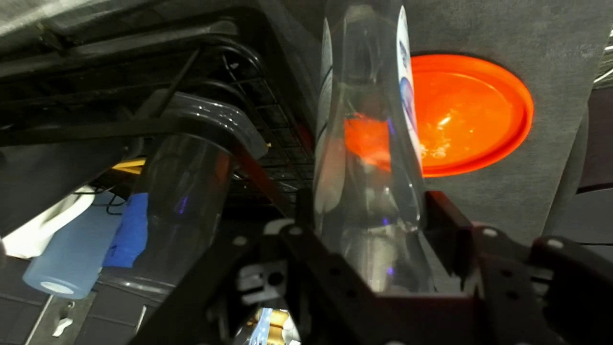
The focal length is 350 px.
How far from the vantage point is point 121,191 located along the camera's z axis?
415mm

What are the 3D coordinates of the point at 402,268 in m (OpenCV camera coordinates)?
(0.037, 0.037, 0.137)

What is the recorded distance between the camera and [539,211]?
0.423 metres

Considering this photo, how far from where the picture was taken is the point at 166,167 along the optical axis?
0.244 meters

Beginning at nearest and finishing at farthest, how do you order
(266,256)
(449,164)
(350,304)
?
1. (350,304)
2. (266,256)
3. (449,164)

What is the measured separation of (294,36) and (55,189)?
20.1 centimetres

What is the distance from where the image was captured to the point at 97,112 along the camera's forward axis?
259mm

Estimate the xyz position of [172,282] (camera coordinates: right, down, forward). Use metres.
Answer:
(-0.081, 0.067, 0.212)

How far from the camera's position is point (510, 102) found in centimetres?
28.1

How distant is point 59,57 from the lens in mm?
266

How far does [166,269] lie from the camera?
0.211 m

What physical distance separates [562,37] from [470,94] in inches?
2.66

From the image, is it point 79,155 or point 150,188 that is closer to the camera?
point 150,188

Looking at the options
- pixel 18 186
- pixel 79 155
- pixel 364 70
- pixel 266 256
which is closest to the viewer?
pixel 266 256

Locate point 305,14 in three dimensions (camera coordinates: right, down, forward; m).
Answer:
(-0.001, -0.110, 0.245)

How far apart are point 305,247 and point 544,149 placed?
1.023 feet

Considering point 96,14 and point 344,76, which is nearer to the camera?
point 344,76

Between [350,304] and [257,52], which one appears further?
[257,52]

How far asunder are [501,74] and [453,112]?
0.164 ft

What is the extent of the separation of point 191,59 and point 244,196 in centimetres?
23.4

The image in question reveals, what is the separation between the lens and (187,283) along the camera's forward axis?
95 mm

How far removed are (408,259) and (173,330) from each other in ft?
0.301

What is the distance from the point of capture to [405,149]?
0.156 m
